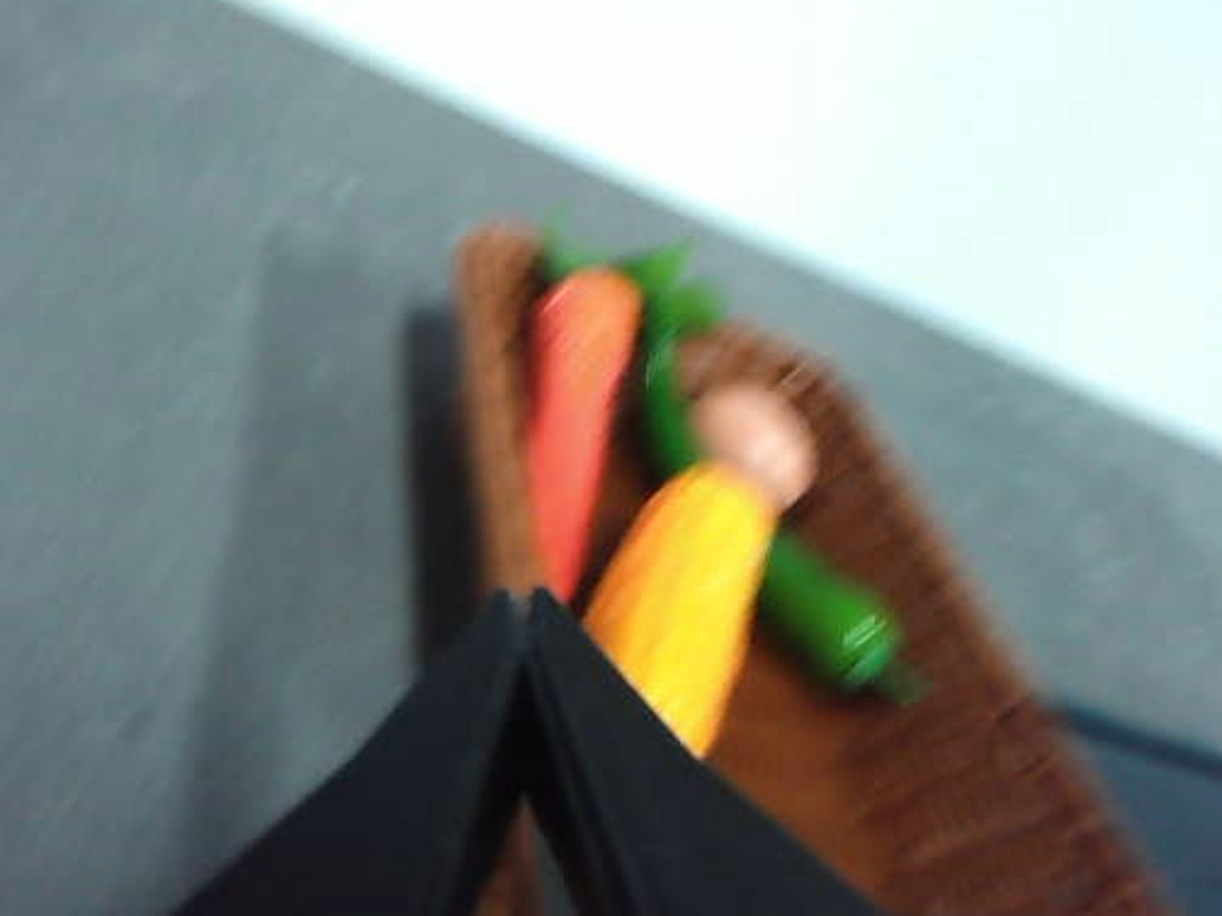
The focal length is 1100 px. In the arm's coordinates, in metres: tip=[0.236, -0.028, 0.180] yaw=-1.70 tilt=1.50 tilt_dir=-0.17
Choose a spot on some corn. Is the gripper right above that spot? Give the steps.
Corn: at (691, 596)
Going straight down, the gripper lands: below the image
Gap right in the image: about 0.098 m
Gap up in the image: about 0.166 m
Image right, in the arm's axes = (cos(yaw), sin(yaw)) = (cos(-1.70), sin(-1.70)) = (-0.129, -0.992)
Image up, in the arm's axes = (-sin(yaw), cos(yaw)) = (0.992, -0.129)
Move = gap right * image right + gap up * image up = 0.098 * (-0.129, -0.992) + 0.166 * (0.992, -0.129) = (0.152, -0.119) m
New position = tip + move = (0.236, -0.028) + (0.152, -0.119) = (0.388, -0.147) m
Distance to move = sqrt(0.152^2 + (-0.119)^2) = 0.193 m
Lined up (within 0.02 m)? 0.193 >= 0.02, so no
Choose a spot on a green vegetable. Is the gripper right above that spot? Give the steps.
Green vegetable: at (819, 623)
Going straight down, the gripper lands: below the image
Gap right in the image: about 0.165 m
Gap up in the image: about 0.207 m
Image right, in the arm's axes = (cos(yaw), sin(yaw)) = (cos(-1.70), sin(-1.70)) = (-0.129, -0.992)
Image up, in the arm's axes = (-sin(yaw), cos(yaw)) = (0.992, -0.129)
Move = gap right * image right + gap up * image up = 0.165 * (-0.129, -0.992) + 0.207 * (0.992, -0.129) = (0.184, -0.190) m
New position = tip + move = (0.236, -0.028) + (0.184, -0.190) = (0.420, -0.218) m
Distance to move = sqrt(0.184^2 + (-0.190)^2) = 0.264 m
Lined up (within 0.02 m)? 0.264 >= 0.02, so no
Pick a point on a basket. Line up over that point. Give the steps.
Basket: at (946, 742)
Going straight down, the gripper lands: below the image
Gap right in the image: about 0.205 m
Gap up in the image: about 0.173 m
Image right, in the arm's axes = (cos(yaw), sin(yaw)) = (cos(-1.70), sin(-1.70)) = (-0.129, -0.992)
Image up, in the arm's axes = (-sin(yaw), cos(yaw)) = (0.992, -0.129)
Move = gap right * image right + gap up * image up = 0.205 * (-0.129, -0.992) + 0.173 * (0.992, -0.129) = (0.145, -0.226) m
New position = tip + move = (0.236, -0.028) + (0.145, -0.226) = (0.381, -0.254) m
Distance to move = sqrt(0.145^2 + (-0.226)^2) = 0.269 m
Already lined up (within 0.02 m)? 0.269 >= 0.02, so no
